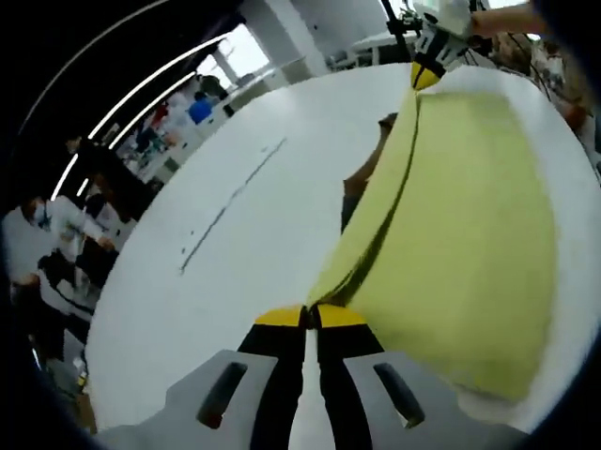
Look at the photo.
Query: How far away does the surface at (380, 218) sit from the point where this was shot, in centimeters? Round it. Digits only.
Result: 16
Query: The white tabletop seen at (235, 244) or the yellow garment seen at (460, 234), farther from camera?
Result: white tabletop
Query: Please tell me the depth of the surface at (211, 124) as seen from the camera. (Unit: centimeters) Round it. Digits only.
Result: 183
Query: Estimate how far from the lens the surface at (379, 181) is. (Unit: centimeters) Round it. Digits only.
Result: 18
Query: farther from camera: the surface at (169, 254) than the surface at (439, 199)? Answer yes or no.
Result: Yes
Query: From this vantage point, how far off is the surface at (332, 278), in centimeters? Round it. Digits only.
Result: 14
